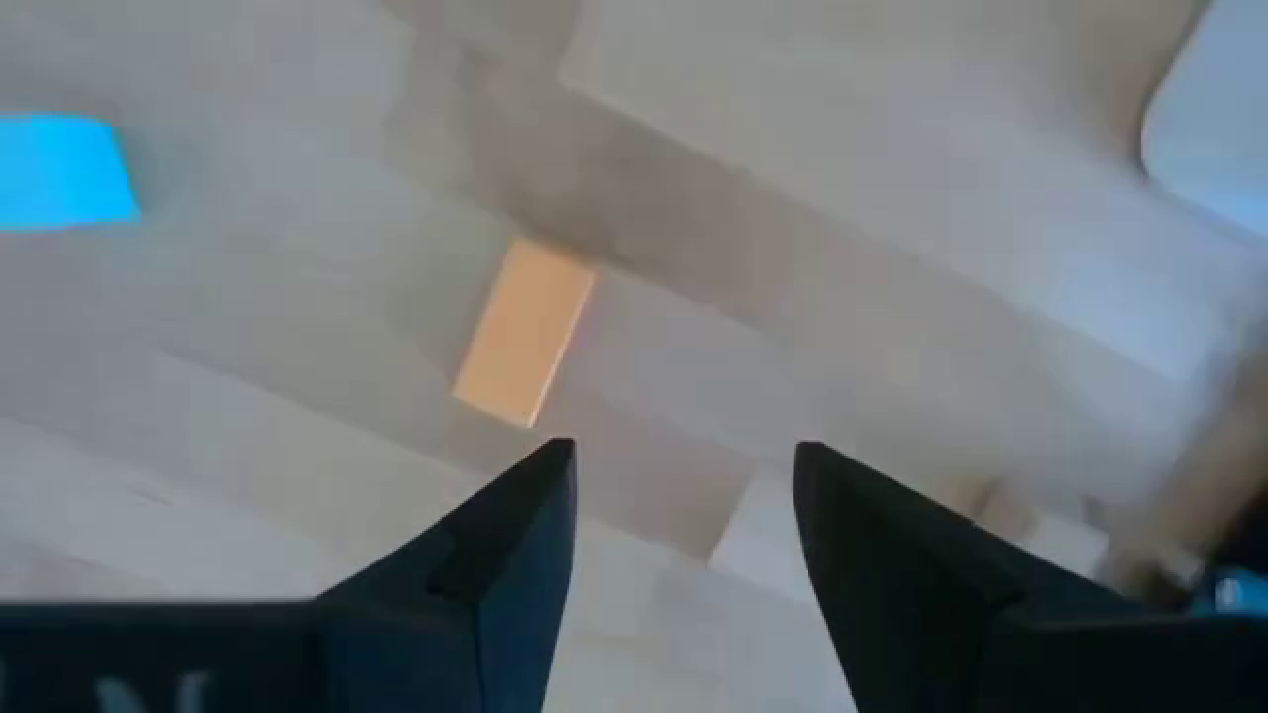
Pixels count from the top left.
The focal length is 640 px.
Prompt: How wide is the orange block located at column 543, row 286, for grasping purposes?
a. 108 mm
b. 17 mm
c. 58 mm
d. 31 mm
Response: d

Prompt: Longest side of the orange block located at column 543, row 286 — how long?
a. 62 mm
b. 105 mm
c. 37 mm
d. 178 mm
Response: a

